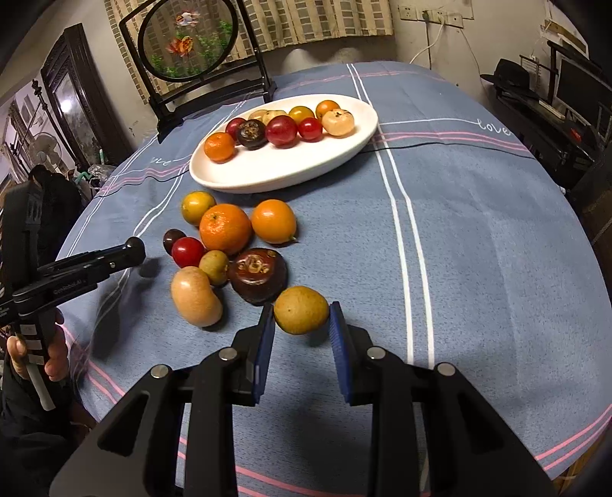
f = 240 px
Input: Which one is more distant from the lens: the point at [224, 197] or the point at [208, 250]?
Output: the point at [224, 197]
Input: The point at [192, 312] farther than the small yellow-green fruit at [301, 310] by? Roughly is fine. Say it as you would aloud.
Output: four centimetres
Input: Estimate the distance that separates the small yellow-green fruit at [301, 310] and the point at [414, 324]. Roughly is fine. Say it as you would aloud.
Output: eight centimetres
